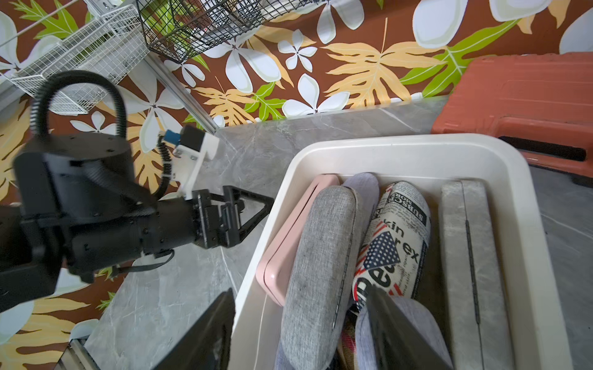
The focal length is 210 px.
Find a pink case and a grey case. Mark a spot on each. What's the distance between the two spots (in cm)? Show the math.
Pink case: pixel (275, 267), depth ≈ 20.6 cm
Grey case: pixel (476, 309), depth ≈ 15.5 cm
Gap across the image ≈ 15.6 cm
Depth gap = 20.6 − 15.5 = 5.1 cm
Distance = √(gap across the image² + depth gap²) = √(15.6² + 5.1²) = 16.4 cm
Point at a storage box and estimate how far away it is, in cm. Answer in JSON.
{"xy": [425, 159], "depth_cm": 22.7}
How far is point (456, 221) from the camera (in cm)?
18.8
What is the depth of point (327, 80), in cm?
54.7
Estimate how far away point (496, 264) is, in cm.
16.2
